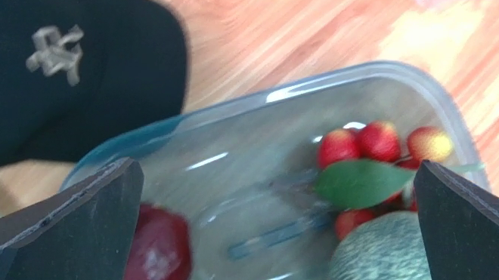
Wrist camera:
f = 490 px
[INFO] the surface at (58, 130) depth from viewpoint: 16 in.
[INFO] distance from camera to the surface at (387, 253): 14 in.
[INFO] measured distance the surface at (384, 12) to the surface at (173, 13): 9 in.
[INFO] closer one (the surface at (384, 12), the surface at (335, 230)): The surface at (335, 230).
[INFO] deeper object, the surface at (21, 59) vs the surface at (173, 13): The surface at (173, 13).
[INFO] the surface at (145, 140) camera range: 15 in.
